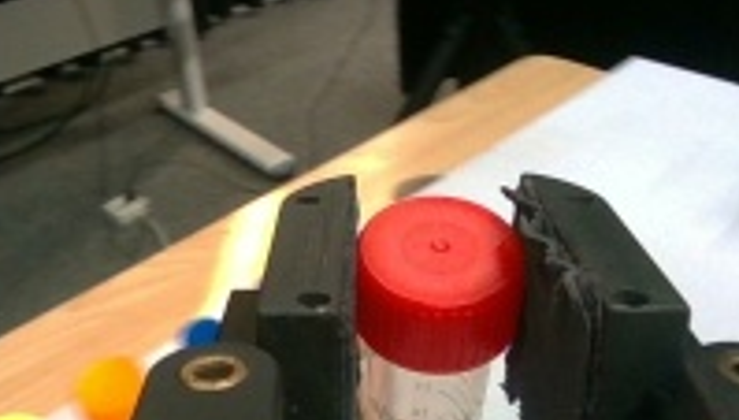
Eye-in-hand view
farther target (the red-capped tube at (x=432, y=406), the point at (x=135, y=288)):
the point at (x=135, y=288)
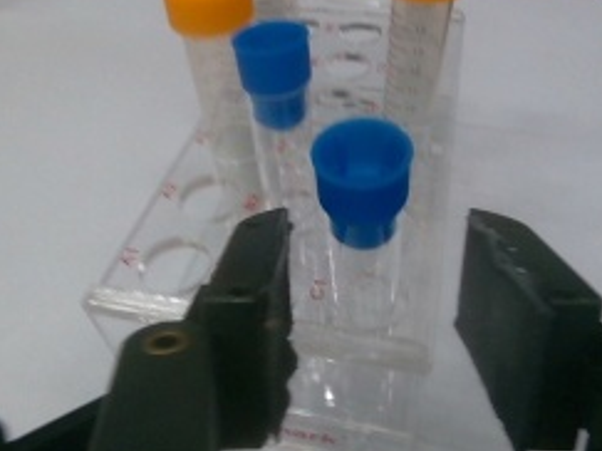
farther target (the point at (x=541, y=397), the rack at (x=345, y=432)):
the rack at (x=345, y=432)
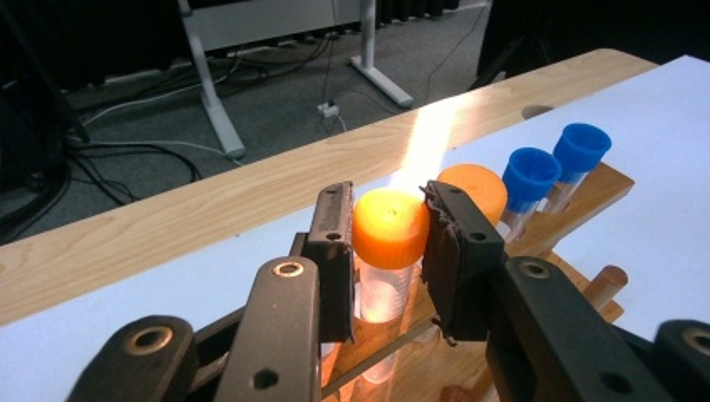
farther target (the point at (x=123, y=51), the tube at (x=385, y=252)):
the point at (x=123, y=51)
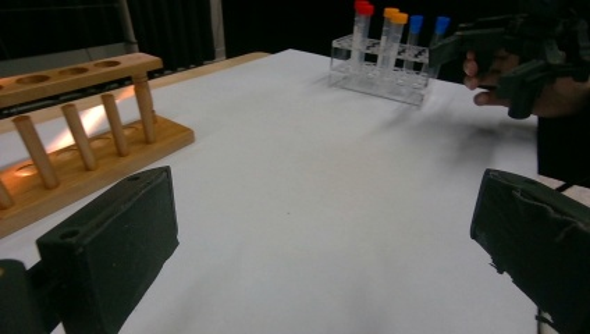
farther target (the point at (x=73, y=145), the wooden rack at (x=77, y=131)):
the point at (x=73, y=145)
